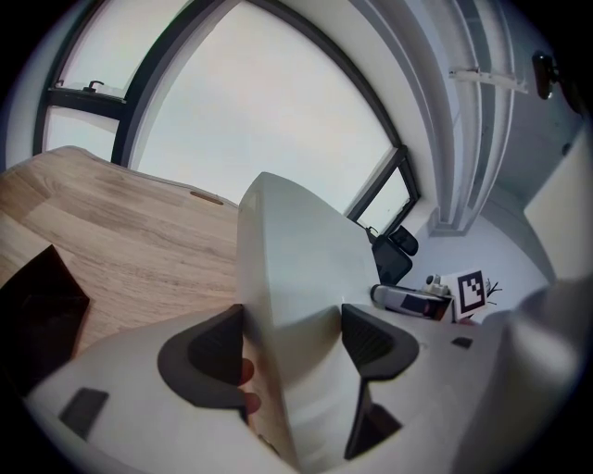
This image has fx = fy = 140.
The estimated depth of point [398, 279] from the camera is 114.3 centimeters.
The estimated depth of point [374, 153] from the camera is 99.4 centimeters.
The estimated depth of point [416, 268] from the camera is 199.8 centimeters.
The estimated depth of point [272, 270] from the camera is 7.9 centimeters.
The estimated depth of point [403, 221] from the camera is 160.4 centimeters.
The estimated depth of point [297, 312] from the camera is 7.6 centimeters.
